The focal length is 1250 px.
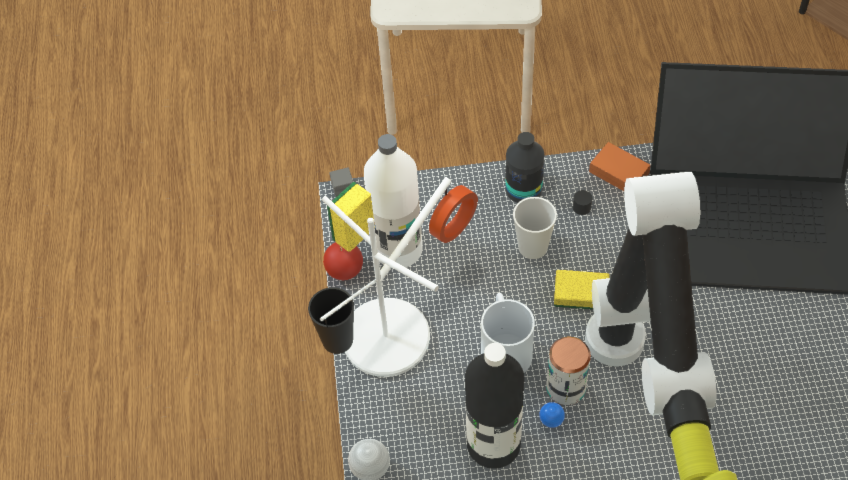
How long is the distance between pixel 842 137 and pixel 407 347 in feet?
2.848

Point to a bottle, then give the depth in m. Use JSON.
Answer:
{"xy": [494, 407], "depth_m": 1.836}

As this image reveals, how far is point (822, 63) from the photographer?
12.006 feet

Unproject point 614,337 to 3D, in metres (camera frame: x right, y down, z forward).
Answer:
(0.315, 0.161, 2.072)

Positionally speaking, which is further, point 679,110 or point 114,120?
point 114,120

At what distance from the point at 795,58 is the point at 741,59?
0.157 meters

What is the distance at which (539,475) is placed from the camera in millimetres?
2011

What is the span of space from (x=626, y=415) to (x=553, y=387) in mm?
133

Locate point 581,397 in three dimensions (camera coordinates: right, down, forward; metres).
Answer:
(0.260, 0.260, 2.071)

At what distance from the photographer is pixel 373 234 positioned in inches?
74.30

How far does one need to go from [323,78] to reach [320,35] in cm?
17.3

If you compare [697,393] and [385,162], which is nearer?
[697,393]

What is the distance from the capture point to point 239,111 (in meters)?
3.648

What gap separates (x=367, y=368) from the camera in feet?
6.940

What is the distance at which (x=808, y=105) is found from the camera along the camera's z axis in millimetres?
2225

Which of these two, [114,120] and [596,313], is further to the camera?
[114,120]

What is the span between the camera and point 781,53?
12.096 feet

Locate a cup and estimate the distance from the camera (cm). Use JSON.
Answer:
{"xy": [534, 226], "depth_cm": 224.6}

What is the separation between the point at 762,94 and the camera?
2224mm
